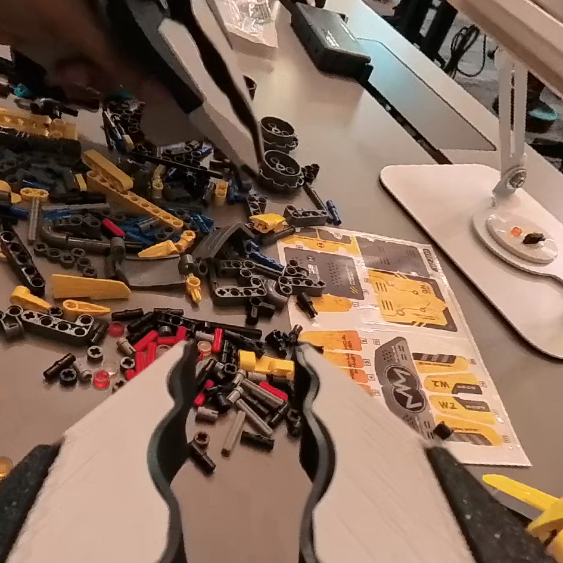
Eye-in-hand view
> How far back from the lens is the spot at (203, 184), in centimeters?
35.5 centimeters
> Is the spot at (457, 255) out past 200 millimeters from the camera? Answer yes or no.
Yes
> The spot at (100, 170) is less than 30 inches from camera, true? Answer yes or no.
Yes
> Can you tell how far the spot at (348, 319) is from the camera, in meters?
0.304 meters
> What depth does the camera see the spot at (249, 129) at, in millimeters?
352 millimeters
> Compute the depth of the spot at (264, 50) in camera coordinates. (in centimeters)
59.5 centimeters
